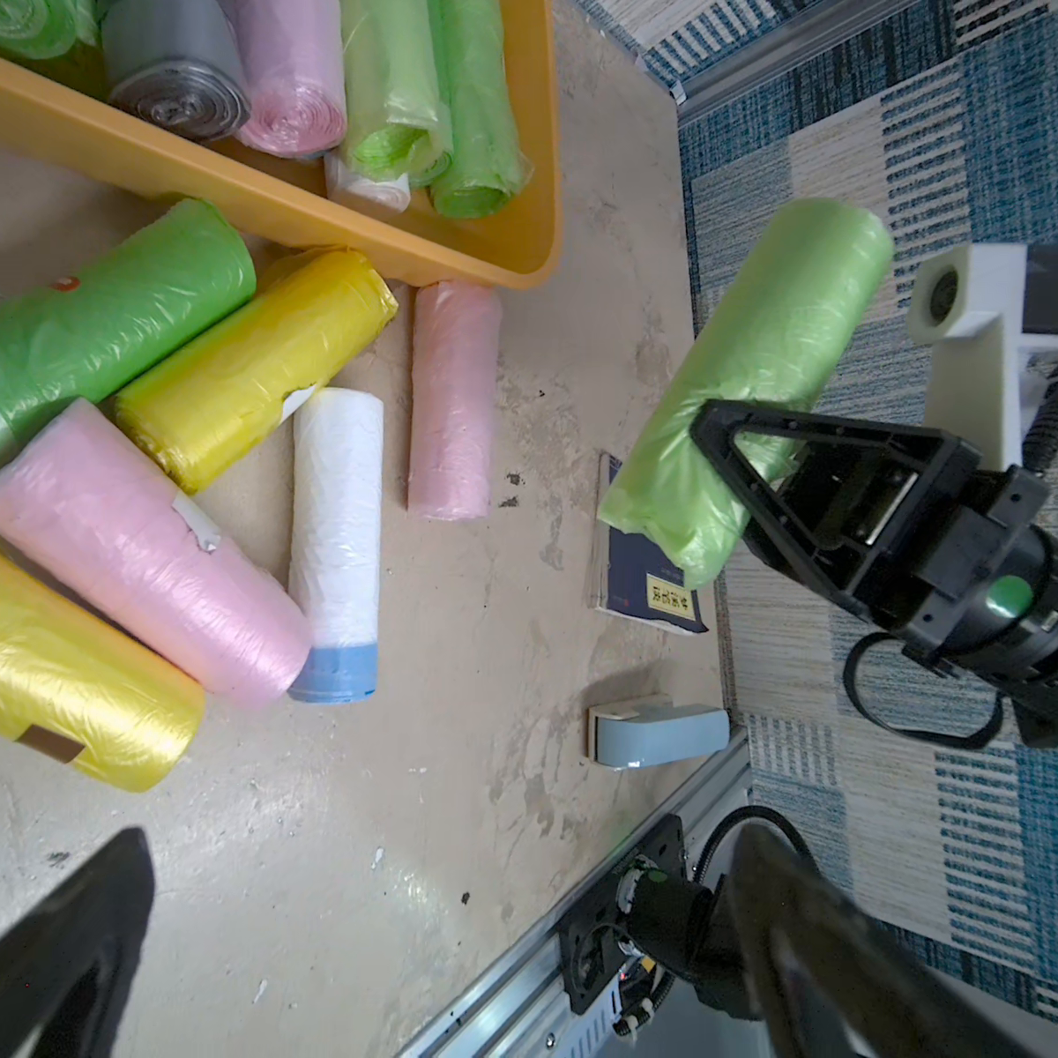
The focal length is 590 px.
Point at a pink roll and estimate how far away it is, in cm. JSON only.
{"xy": [82, 501], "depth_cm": 20.3}
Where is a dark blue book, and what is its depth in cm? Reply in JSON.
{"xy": [641, 589], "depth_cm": 53.3}
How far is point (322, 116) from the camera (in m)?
0.25
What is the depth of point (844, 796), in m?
0.66
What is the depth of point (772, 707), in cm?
70.5
